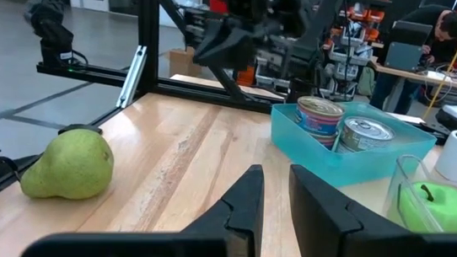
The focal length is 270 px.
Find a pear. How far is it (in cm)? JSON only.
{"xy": [70, 174], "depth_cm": 28.6}
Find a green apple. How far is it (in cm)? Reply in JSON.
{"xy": [441, 199], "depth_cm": 27.6}
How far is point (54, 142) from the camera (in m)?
0.298
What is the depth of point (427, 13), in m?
1.984
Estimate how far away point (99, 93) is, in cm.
272.5
